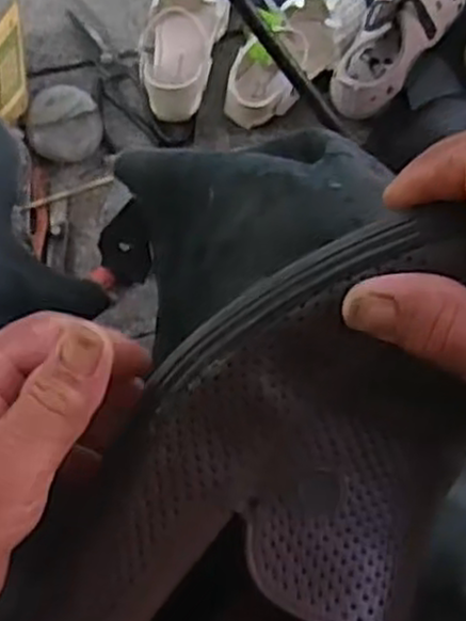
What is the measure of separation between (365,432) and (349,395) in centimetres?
1.7

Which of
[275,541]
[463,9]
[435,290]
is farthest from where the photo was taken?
[463,9]

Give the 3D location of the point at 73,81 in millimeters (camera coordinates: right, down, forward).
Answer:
(-165, -232, 842)

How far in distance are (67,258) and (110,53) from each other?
0.221m

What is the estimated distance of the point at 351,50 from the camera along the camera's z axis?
80.9cm

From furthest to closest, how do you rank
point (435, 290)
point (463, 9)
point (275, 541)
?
point (463, 9), point (275, 541), point (435, 290)

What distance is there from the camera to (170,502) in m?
0.263

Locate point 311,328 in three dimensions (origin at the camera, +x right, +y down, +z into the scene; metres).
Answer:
(0.025, 0.006, 0.256)

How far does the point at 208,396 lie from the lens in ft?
0.858

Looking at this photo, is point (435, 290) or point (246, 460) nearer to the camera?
point (435, 290)

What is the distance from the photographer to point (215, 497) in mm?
264

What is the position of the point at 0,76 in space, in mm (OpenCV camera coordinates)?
(-236, -234, 827)

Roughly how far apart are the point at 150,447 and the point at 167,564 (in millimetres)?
40

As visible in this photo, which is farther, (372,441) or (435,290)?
(372,441)

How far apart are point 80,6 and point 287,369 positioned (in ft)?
2.329

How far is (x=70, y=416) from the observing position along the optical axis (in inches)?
9.89

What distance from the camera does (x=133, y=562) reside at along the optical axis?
26.1cm

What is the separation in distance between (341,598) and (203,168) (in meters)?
0.219

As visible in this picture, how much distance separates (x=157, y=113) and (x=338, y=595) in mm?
623

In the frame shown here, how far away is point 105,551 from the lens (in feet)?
0.881

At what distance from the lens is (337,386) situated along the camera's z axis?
26.4 cm

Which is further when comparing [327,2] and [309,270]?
[327,2]

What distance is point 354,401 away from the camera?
269 millimetres
